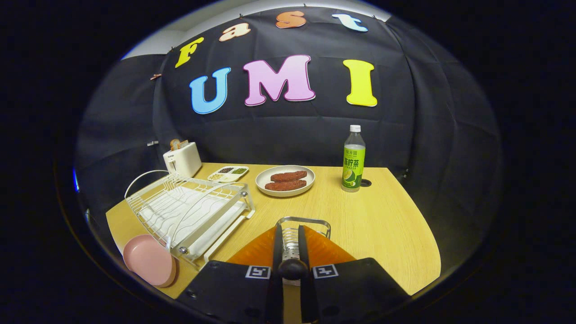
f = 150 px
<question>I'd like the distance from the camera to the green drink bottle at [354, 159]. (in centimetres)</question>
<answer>roughly 37.4 cm</answer>
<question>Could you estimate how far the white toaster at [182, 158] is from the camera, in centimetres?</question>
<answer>roughly 51.7 cm</answer>
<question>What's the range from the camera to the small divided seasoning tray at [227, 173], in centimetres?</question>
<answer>roughly 58.0 cm</answer>
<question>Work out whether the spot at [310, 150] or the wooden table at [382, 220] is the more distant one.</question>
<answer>the spot at [310, 150]</answer>
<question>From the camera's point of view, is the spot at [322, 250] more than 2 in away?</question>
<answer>yes</answer>
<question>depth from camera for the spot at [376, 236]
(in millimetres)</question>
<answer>roughly 233 mm</answer>
